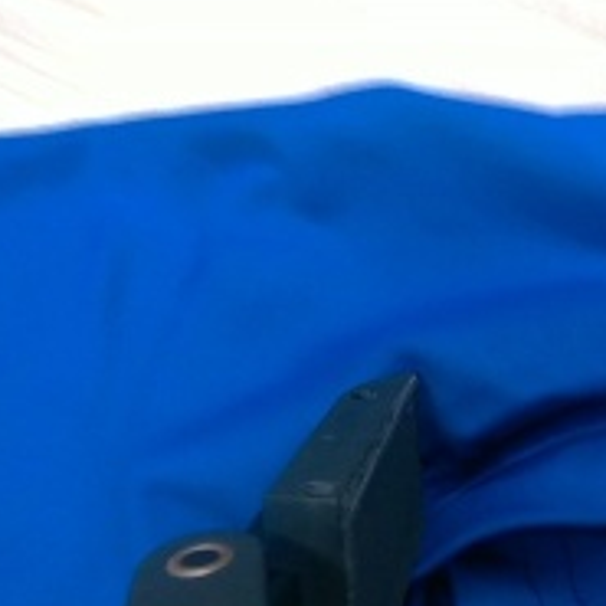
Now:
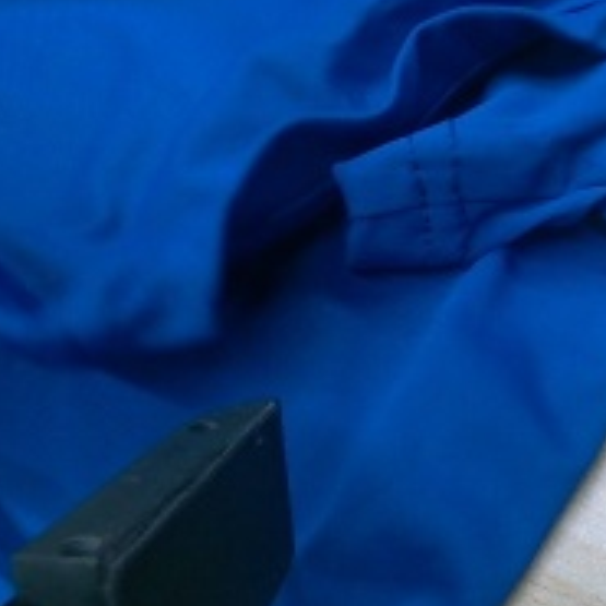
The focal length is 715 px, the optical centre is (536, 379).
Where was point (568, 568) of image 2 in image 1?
out of view
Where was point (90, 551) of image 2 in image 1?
on the gripper
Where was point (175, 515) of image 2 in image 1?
on the gripper
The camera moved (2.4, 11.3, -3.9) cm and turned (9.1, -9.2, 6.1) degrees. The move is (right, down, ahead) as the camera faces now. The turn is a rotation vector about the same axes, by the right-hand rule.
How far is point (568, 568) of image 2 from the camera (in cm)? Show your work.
In image 1: out of view, so can't triangulate
Estimated depth: about 10.2 cm
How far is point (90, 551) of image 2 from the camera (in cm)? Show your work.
In image 1: it moves with the camera, so can't triangulate
Estimated depth: about 5.5 cm
